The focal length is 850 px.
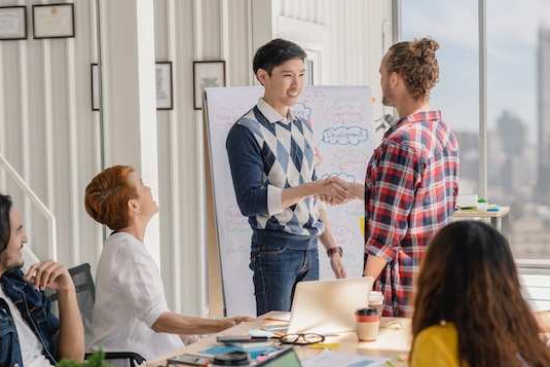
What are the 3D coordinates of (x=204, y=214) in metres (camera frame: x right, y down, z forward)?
(-0.50, 0.22, 6.02)

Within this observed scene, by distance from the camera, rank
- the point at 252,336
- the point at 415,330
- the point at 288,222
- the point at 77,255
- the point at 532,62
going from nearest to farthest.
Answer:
the point at 415,330 < the point at 252,336 < the point at 288,222 < the point at 77,255 < the point at 532,62

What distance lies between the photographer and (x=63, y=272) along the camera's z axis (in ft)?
9.37

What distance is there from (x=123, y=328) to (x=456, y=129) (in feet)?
21.6

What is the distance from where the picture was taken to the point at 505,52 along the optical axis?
8.81m

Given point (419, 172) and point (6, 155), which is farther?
point (6, 155)

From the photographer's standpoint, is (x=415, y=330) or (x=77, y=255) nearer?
(x=415, y=330)

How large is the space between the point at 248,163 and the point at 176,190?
101 inches

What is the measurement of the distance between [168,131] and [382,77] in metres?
3.22

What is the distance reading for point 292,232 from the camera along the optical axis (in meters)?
3.62

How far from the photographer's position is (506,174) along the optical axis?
8.84m

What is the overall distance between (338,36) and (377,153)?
5300mm

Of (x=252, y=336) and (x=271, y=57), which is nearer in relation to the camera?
(x=252, y=336)

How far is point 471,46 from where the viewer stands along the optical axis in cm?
894

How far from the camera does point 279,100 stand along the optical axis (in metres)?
3.74

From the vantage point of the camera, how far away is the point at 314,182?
11.8 feet

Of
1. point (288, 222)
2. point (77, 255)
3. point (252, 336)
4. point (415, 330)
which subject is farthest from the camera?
point (77, 255)

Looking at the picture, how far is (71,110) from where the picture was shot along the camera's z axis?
5.71 meters

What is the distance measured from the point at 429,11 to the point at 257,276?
623 centimetres

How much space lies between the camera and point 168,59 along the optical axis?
6052 mm

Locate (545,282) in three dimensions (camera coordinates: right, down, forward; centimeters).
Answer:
(265, 97, 836)

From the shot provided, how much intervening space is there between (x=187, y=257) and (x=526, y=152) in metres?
4.25

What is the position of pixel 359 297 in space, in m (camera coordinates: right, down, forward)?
(0.28, 0.37, 2.78)
